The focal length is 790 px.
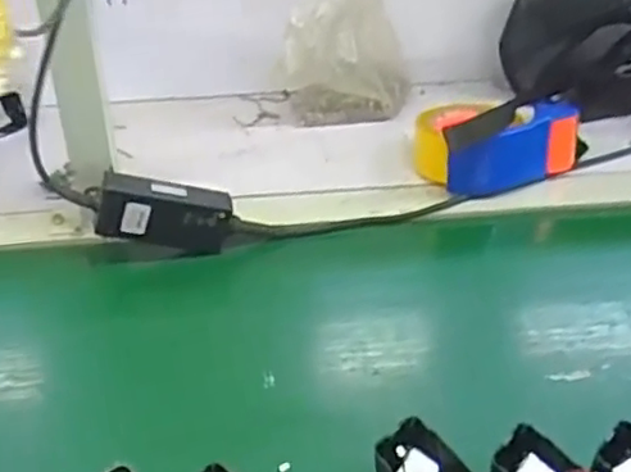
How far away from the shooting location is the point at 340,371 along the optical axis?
0.957m

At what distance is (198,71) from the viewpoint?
1.006 metres

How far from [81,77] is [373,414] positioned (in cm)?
53.8

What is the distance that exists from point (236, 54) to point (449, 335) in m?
0.451

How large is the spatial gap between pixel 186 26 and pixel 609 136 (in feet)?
1.737

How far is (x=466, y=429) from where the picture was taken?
936 millimetres

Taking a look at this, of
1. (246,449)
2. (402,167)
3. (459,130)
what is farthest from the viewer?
(246,449)

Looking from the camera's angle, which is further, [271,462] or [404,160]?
[271,462]

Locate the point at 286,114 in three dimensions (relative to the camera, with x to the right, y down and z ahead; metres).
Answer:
(-0.034, -0.143, 0.931)

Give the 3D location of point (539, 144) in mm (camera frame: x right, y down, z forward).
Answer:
(217, -89, 776)

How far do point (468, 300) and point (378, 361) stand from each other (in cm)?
12.8

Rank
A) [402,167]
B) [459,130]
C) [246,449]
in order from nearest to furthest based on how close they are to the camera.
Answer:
1. [459,130]
2. [402,167]
3. [246,449]

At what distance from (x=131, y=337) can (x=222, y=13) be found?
44.3cm

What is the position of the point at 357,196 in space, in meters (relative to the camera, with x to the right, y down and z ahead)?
(0.041, -0.038, 0.775)

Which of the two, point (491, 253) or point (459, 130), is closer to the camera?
point (459, 130)

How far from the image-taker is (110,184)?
26.30 inches

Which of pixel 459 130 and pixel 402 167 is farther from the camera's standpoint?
pixel 402 167

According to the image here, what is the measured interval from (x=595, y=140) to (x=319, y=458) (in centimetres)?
50.0

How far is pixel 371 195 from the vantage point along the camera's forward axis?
774 mm

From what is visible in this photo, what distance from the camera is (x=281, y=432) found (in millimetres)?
955

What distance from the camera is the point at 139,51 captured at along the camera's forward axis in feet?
3.141

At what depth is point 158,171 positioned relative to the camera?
2.722 feet

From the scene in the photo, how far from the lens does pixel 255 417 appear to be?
3.106ft
